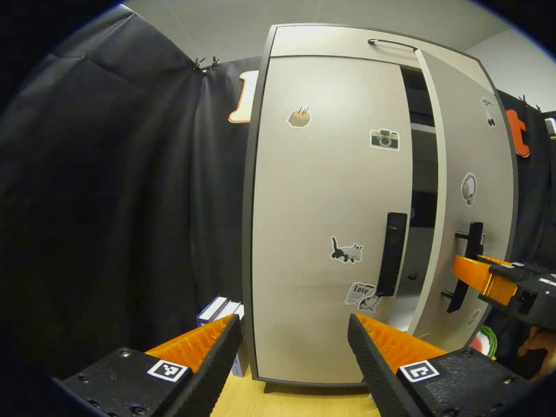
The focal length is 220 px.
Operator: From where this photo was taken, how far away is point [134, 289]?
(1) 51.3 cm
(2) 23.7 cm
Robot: 1
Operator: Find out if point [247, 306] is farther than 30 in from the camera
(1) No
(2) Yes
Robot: 1
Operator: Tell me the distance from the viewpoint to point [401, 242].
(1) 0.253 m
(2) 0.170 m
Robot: 1
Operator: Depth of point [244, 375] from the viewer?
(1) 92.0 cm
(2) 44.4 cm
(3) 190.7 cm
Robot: 2
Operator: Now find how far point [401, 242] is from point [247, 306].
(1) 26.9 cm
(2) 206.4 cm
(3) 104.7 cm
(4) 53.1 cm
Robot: 1
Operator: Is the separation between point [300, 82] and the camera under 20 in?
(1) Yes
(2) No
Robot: 1
